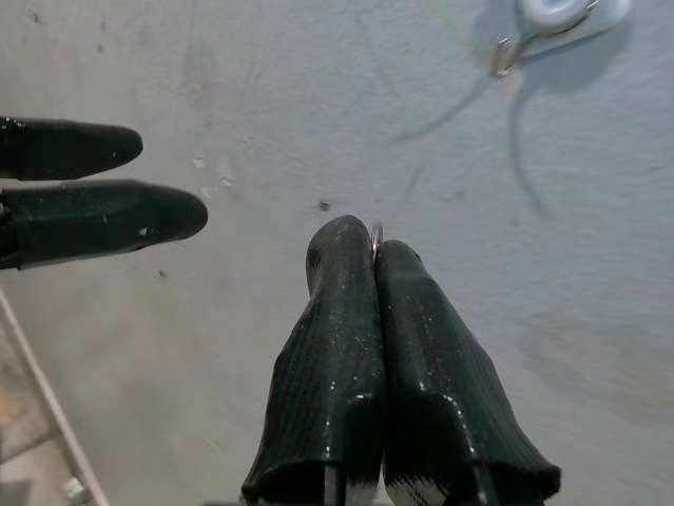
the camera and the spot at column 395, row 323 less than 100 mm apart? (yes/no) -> Yes.
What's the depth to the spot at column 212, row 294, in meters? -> 0.407 m.
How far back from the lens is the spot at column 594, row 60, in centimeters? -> 17.6 cm.
